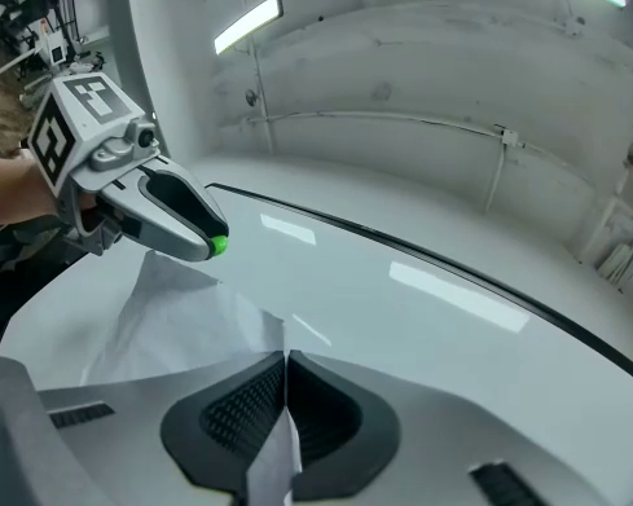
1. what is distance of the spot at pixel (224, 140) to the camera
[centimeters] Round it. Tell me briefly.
300 centimeters, roughly.
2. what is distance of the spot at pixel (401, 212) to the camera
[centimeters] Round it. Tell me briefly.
111 centimeters, roughly.
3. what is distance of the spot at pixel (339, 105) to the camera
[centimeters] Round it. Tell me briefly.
158 centimeters, roughly.
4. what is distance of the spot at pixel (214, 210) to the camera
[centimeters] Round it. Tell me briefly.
18 centimeters, roughly.
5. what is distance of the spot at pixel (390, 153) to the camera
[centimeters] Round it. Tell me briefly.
146 centimeters, roughly.
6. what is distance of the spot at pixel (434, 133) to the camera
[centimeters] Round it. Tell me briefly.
116 centimeters, roughly.
